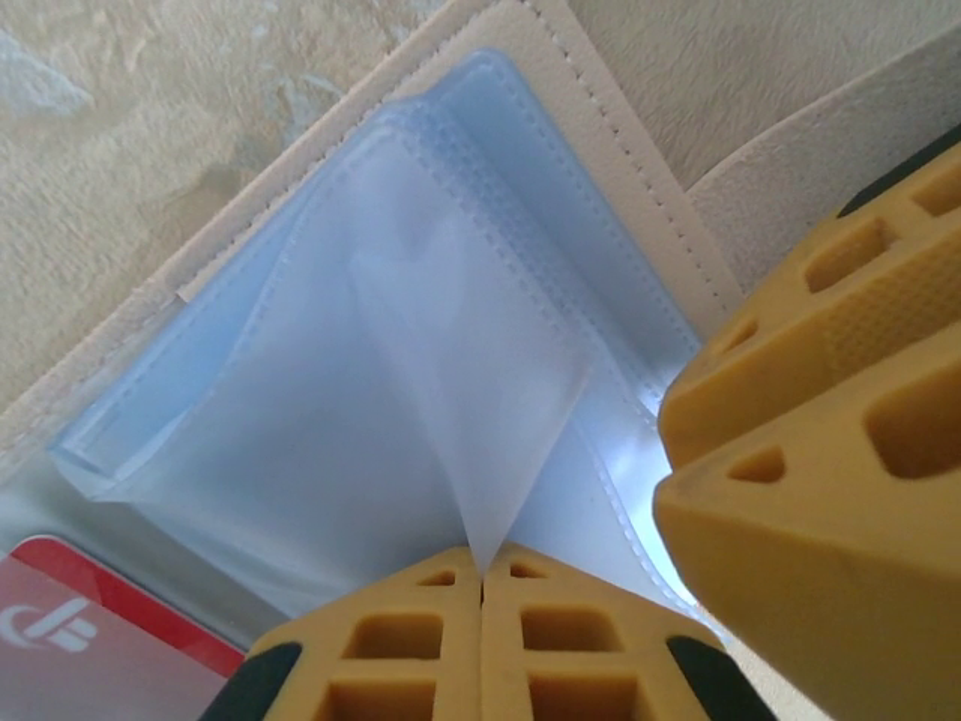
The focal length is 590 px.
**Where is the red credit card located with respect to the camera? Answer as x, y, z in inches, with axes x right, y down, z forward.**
(-2.0, 0.9, 2.8)

